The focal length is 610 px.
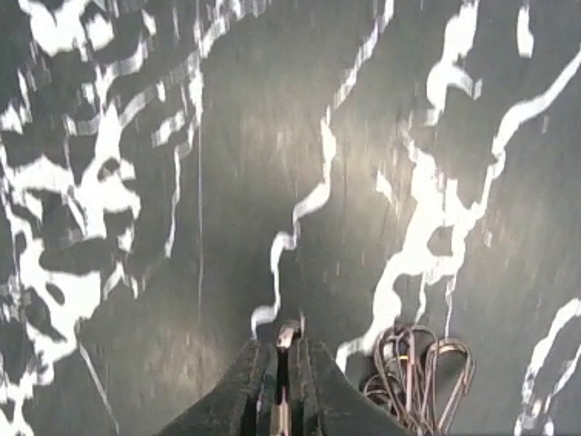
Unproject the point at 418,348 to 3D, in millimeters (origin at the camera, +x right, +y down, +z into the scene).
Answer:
(41, 42, 191)

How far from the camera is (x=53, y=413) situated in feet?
0.632

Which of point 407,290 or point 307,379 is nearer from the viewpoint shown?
point 307,379

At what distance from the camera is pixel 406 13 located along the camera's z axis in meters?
0.189

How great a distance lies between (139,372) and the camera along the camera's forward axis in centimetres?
19.2

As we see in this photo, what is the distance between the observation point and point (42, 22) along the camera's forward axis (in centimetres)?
19.1

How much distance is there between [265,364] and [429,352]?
0.084 metres

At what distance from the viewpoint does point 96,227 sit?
192 millimetres

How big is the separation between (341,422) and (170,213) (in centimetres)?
11.7

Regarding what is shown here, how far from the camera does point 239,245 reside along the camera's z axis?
191mm

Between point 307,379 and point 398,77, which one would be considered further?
point 398,77

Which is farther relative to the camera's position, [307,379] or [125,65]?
[125,65]

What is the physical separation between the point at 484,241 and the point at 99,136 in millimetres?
124

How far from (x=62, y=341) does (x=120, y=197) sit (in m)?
0.050

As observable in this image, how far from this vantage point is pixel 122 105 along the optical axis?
0.191 metres

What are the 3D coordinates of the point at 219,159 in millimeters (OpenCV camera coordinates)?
(-22, -18, 191)

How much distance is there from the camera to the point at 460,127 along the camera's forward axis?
0.189m

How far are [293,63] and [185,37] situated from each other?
34 millimetres

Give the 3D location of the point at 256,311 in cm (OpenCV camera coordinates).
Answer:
(-1.1, 3.0, 19.1)

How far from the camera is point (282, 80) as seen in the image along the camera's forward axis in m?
0.190

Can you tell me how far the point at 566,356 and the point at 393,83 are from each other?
0.336ft
